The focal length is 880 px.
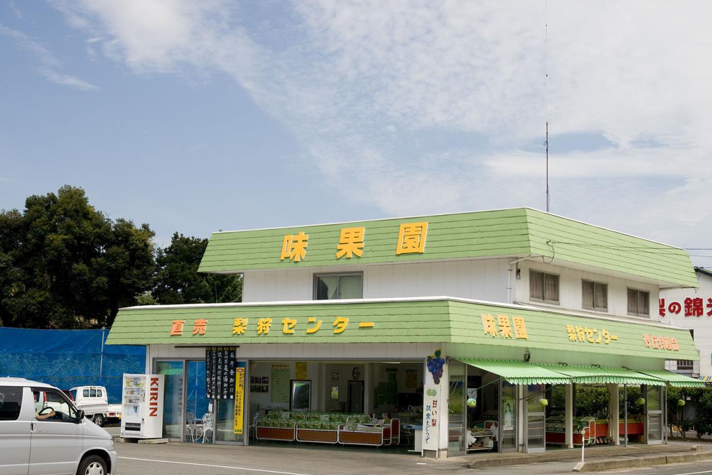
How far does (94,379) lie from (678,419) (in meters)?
24.6

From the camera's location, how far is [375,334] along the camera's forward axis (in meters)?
23.2

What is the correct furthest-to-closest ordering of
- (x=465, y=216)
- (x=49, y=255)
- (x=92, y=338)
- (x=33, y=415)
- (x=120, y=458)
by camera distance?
(x=49, y=255) > (x=92, y=338) > (x=465, y=216) > (x=120, y=458) > (x=33, y=415)

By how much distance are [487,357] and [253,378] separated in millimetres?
9233

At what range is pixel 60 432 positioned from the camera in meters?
14.7

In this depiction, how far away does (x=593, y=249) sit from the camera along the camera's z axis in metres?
28.3

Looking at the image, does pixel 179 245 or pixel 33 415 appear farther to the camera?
pixel 179 245

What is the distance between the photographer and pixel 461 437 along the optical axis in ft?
77.0

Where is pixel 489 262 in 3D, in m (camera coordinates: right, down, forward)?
(4.01, 0.76, 26.52)

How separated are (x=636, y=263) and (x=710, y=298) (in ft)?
81.9

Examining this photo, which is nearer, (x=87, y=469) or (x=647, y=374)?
(x=87, y=469)

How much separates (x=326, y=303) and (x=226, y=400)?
203 inches

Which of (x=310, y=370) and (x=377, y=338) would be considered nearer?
(x=377, y=338)

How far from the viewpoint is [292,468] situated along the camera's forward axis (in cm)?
2043

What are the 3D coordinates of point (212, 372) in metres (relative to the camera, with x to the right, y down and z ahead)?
(-4.39, 4.13, 27.10)

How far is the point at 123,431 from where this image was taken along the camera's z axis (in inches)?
1096

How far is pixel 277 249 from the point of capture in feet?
97.3

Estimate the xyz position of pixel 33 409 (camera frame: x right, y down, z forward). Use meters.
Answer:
(-5.27, 2.82, 14.51)

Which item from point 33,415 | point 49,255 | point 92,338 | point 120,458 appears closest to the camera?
point 33,415

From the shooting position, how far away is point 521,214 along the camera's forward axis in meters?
25.5

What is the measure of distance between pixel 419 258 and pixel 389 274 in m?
1.58

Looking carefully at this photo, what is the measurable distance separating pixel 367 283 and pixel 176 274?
27409mm

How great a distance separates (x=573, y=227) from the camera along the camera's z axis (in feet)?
90.6
